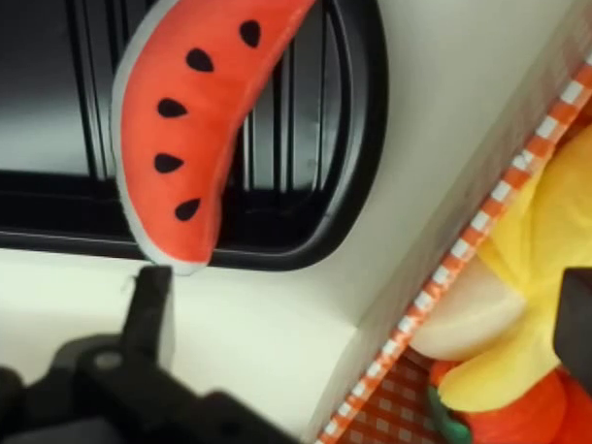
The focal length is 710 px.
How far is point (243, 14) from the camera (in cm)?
23.6
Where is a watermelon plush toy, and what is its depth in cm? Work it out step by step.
Location: (214, 34)
Edge pixels: (122, 61), (247, 113)
Size in pixels = √((247 - 122)² + (113 - 61)²) = 135 px
Actual size ≈ 4.9 cm
Distance from the camera = focal length × actual size / size in pixels = 710 × 4.9 / 135 = 25.8 cm
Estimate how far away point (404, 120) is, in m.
0.294
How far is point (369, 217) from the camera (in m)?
0.319
